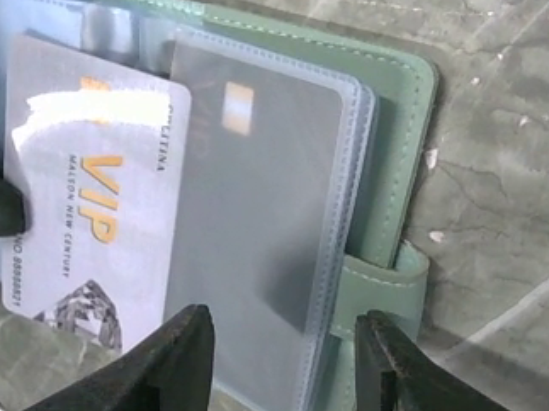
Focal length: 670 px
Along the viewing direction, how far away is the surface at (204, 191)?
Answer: 16.4 cm.
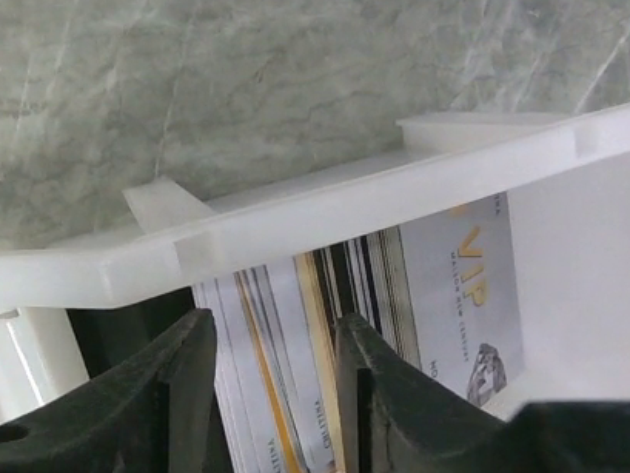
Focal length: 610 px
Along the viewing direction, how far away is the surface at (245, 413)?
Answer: 18.6 cm.
